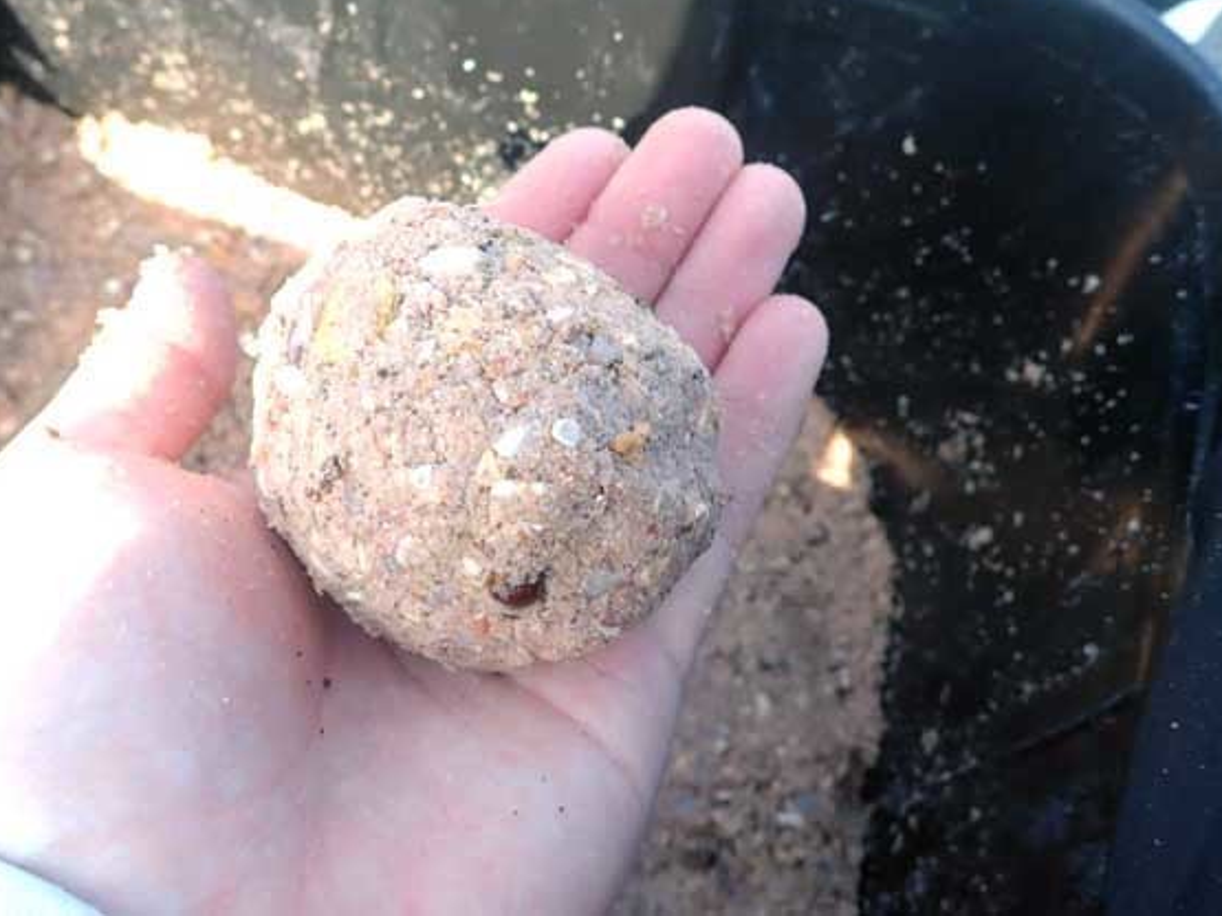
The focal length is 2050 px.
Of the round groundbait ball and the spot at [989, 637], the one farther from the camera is the spot at [989, 637].
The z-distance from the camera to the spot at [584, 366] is 271 millimeters.
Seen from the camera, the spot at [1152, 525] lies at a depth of 338 millimeters.
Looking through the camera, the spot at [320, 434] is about 276 millimeters away.
